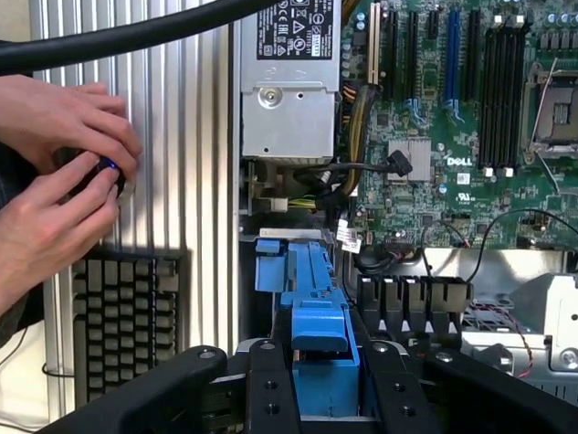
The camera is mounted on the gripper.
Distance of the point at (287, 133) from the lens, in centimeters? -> 24.5 centimetres.
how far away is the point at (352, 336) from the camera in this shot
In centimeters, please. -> 11.9 centimetres.
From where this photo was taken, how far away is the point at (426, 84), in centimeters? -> 37.8 centimetres.
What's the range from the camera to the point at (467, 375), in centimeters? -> 9.3 centimetres.
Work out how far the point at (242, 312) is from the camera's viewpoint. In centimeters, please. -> 30.0 centimetres.
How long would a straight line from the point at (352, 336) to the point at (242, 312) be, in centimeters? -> 19.6 centimetres.
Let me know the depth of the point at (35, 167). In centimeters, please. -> 40.2 centimetres.
